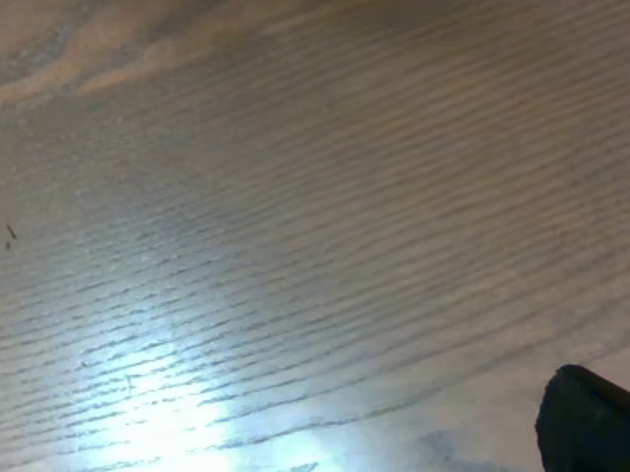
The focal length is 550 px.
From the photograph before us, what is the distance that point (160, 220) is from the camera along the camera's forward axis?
0.703 feet

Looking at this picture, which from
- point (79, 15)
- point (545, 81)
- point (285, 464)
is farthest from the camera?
point (285, 464)

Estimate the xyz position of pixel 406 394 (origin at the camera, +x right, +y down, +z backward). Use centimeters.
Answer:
(3.8, 6.7, -24.3)

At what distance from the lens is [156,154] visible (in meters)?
0.208

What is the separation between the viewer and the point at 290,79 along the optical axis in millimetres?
209

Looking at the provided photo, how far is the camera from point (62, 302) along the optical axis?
0.217 meters

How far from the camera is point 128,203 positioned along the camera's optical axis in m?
0.211

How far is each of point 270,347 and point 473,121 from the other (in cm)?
12.2

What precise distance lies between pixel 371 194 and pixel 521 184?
5.9 cm

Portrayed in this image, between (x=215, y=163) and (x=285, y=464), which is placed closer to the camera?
(x=215, y=163)

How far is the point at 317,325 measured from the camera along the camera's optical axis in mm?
232

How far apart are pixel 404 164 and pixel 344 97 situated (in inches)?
1.40

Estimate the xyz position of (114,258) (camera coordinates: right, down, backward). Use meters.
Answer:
(-0.083, 0.009, -0.215)

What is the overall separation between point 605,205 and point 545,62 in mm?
62

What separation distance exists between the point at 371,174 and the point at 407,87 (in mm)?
36

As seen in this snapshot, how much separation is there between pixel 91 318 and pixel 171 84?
0.339 ft

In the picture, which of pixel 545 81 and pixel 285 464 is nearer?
pixel 545 81

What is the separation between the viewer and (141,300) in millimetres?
221

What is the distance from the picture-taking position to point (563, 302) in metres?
0.241

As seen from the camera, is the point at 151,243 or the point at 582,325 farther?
the point at 582,325

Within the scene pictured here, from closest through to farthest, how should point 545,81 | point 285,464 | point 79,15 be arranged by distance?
point 79,15, point 545,81, point 285,464

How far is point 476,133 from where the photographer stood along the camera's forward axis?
22.2cm

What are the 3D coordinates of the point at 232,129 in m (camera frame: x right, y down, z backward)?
(-0.033, -0.042, -0.210)
